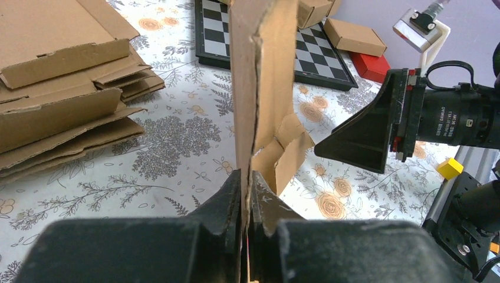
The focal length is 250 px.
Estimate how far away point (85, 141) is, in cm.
23.4
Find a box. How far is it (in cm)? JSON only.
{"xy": [353, 38], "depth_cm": 56.2}
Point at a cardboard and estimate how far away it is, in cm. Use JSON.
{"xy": [47, 114], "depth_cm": 19.6}
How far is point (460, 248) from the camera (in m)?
0.340
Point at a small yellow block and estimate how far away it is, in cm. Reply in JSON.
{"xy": [450, 168], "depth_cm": 43.5}
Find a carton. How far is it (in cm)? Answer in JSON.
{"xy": [39, 61], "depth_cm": 25.1}
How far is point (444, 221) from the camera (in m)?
0.362
